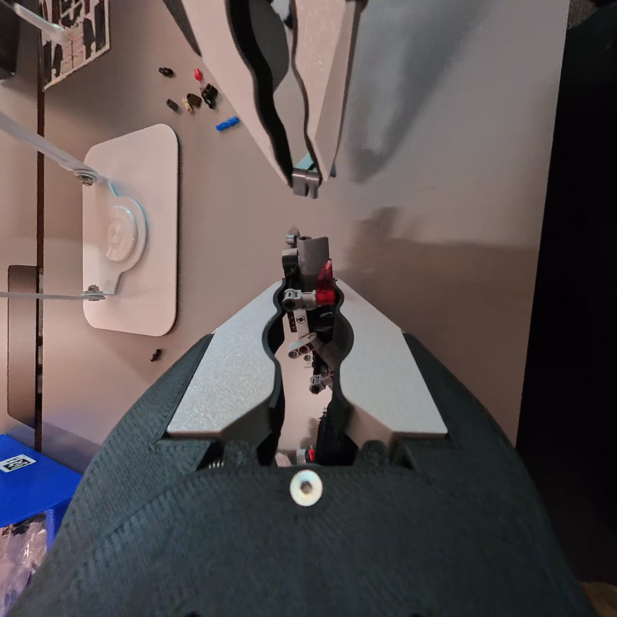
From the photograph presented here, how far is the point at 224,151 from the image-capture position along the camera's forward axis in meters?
0.247

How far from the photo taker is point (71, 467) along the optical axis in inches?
14.49

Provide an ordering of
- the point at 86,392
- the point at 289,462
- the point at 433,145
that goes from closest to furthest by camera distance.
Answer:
the point at 433,145 < the point at 289,462 < the point at 86,392

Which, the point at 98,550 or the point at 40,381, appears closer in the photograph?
the point at 98,550

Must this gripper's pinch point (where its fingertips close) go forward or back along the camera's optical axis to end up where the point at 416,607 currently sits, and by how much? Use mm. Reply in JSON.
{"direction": "back", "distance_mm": 115}

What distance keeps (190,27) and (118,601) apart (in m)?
0.174

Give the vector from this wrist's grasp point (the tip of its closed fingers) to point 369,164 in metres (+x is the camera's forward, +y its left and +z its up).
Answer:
(0.042, -0.045, 0.093)

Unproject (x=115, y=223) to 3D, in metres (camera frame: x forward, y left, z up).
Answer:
(0.295, 0.219, 0.097)

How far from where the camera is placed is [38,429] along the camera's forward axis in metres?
0.407

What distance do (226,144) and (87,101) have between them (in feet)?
0.805

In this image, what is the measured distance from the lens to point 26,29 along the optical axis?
0.382 meters

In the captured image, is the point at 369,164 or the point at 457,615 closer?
the point at 457,615

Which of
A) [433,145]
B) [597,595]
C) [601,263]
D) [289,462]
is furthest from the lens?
[597,595]

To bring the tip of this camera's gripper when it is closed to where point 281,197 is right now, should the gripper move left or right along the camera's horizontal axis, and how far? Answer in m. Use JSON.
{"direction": "left", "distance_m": 0.023}

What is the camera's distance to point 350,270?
0.663 ft

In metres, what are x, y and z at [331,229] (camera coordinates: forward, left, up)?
(0.207, -0.018, 0.063)

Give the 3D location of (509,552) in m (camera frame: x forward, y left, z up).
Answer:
(0.042, -0.032, -0.039)

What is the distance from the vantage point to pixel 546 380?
156 millimetres

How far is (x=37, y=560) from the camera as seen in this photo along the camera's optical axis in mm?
314

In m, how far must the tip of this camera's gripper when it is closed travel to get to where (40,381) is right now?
0.501

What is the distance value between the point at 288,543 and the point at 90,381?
0.419 m

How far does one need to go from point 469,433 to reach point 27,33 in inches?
27.74

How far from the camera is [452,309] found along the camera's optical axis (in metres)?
0.175

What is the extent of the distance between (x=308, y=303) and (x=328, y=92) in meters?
0.089

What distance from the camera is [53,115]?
36.1cm

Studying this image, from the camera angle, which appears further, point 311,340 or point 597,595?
point 597,595

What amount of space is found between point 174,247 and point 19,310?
364 millimetres
